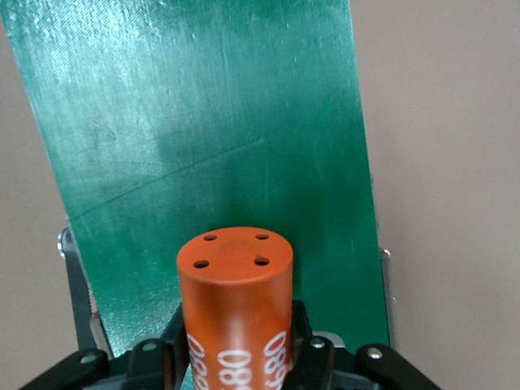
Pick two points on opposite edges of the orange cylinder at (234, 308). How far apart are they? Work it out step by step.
Real size: about 4.3 cm
Endpoints: (183, 308), (292, 308)
Size in pixels = 292 - 183 = 109 px
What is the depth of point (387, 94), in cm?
22.3
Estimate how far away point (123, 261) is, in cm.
15.9
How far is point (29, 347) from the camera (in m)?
0.232
